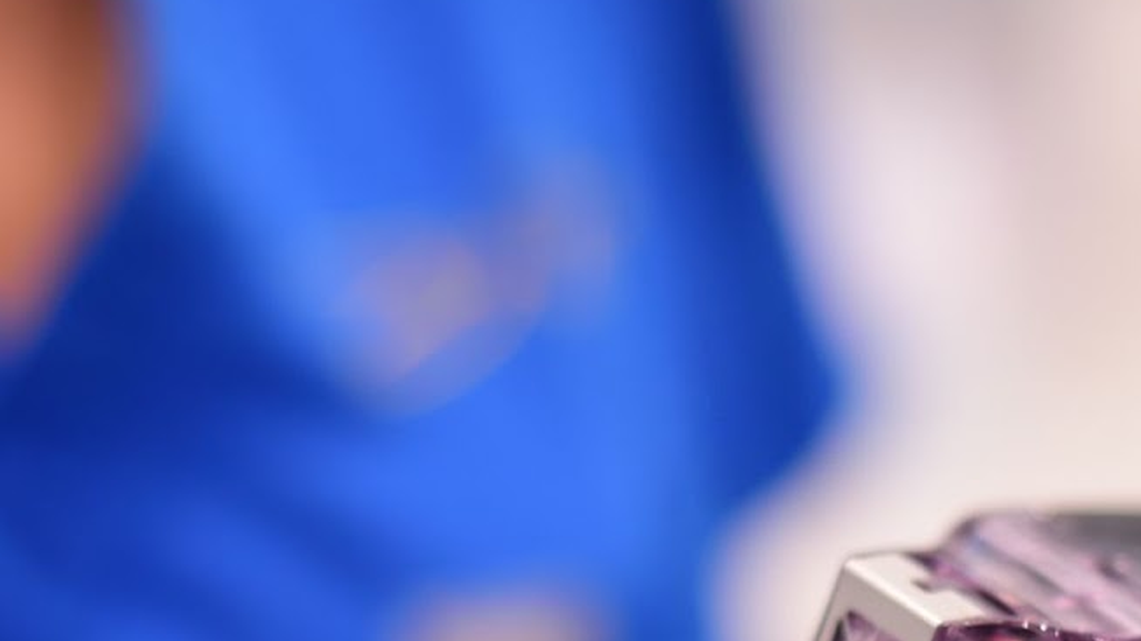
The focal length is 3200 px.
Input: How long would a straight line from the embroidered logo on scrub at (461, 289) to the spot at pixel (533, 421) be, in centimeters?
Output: That's roughly 3.1 centimeters.
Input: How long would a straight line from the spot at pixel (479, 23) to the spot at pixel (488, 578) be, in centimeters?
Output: That's roughly 12.1 centimeters.
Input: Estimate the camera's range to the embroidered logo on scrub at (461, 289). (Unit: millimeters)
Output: I'd say 664 millimeters.
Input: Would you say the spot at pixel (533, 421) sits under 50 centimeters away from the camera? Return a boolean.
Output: false
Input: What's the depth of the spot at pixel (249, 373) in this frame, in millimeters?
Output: I'd estimate 611 millimeters.
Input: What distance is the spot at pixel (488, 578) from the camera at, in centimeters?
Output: Roughly 64.6 centimeters.
